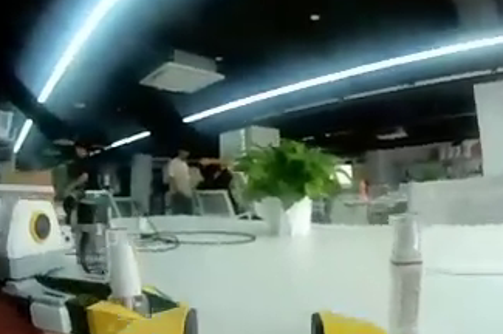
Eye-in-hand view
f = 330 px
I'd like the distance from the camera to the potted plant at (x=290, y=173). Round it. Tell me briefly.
Measured from the camera, the potted plant at (x=290, y=173) is 98 centimeters away.
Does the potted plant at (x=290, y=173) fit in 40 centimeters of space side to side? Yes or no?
Yes
